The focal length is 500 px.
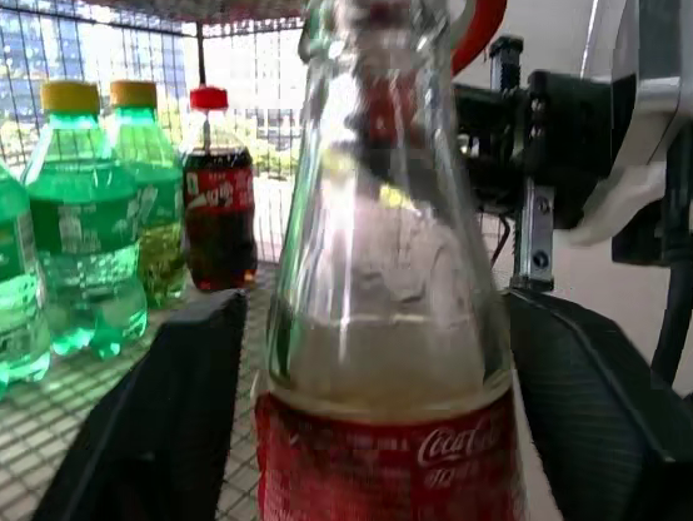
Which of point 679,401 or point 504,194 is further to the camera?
point 504,194

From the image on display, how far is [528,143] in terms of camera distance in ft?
0.551

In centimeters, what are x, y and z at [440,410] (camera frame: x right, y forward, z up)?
(1.4, 7.5, -2.3)

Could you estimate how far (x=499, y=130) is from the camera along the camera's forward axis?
0.180m

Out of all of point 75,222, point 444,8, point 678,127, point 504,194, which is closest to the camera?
point 444,8

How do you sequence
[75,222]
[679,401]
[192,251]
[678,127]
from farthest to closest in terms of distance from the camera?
[192,251]
[75,222]
[678,127]
[679,401]

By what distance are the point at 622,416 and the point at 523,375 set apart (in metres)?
0.028

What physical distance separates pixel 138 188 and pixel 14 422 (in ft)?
0.471

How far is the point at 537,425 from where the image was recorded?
0.085 m

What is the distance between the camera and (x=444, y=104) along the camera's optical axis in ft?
0.299

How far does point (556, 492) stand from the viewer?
0.258 ft

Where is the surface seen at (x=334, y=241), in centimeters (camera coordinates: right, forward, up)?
(-0.2, 8.8, 0.3)

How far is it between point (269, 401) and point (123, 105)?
301mm

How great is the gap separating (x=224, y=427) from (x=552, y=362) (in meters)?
0.056

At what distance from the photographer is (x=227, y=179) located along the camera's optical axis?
1.215 feet

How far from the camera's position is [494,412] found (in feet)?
0.259

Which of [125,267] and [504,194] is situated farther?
[125,267]

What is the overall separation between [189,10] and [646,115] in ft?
0.985

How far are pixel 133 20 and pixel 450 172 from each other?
0.361m

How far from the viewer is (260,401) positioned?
0.294 feet

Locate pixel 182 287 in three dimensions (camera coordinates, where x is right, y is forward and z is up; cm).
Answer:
(-13.0, 38.7, -2.1)

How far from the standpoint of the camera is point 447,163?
0.297 feet

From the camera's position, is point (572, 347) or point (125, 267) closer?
point (572, 347)
